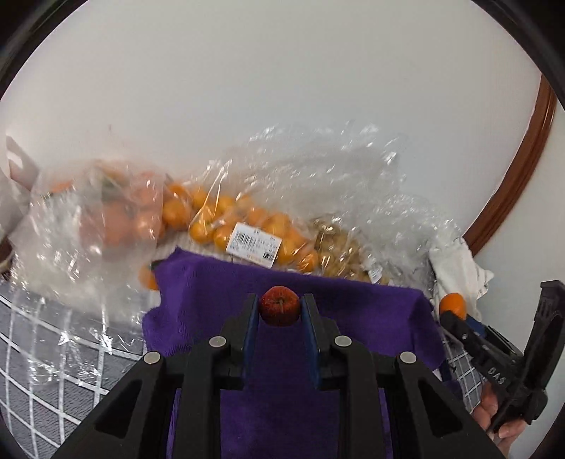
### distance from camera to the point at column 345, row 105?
Maybe 9.5 inches.

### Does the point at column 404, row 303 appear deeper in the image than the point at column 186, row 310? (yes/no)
Yes.

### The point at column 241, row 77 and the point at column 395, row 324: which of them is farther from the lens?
The point at column 395, row 324 is the more distant one.

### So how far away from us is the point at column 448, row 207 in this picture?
It's 15.9 inches away.

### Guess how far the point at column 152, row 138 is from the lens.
It's roughly 9.2 inches from the lens.

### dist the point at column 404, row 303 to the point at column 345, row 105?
They're about 11.5 inches apart.

